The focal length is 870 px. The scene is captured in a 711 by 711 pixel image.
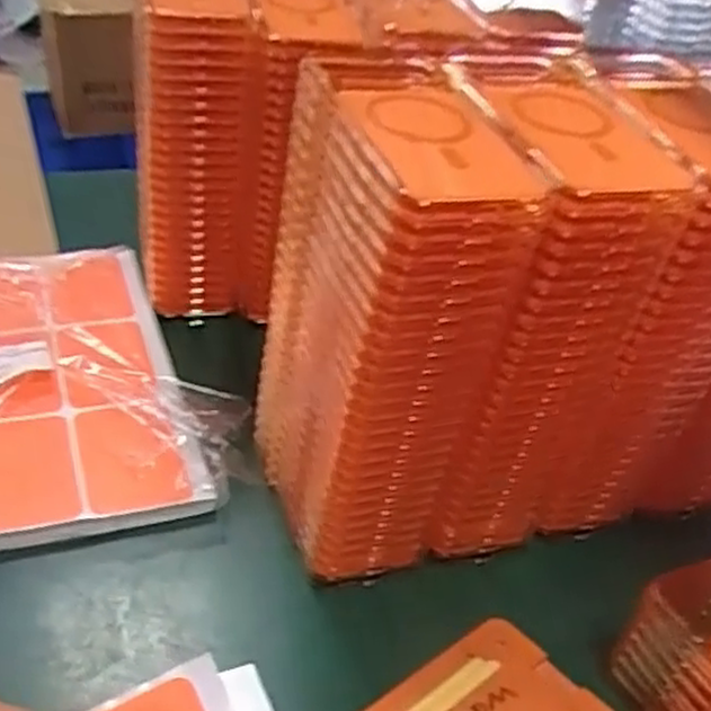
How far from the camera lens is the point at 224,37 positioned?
0.64 metres

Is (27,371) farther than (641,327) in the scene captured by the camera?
Yes

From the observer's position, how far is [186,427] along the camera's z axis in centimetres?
63.5

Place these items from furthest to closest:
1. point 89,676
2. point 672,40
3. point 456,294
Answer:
point 672,40 → point 89,676 → point 456,294

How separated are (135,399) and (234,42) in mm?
271

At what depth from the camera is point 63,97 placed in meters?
2.06

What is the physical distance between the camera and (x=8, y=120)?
102.9 centimetres

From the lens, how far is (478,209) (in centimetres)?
39.2

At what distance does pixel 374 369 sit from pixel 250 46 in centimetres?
32.2

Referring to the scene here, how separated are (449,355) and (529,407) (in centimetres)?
8.3

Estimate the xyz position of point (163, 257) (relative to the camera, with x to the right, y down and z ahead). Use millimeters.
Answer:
(-168, -85, 770)

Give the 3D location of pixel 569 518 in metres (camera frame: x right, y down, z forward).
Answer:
(0.147, 0.112, 0.598)

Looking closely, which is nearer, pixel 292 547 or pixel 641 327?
pixel 641 327

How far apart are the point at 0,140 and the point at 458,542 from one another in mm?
754

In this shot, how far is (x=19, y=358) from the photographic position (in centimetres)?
67.8

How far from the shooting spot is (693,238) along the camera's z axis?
1.522ft

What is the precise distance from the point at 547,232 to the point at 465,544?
237 mm

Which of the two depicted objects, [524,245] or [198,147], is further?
[198,147]

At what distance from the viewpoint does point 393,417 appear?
0.48 m

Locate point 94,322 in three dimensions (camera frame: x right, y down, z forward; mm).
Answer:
(-222, -27, 741)

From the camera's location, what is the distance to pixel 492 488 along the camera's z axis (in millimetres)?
545

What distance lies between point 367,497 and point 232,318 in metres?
0.33

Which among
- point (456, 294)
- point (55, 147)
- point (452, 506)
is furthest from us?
point (55, 147)
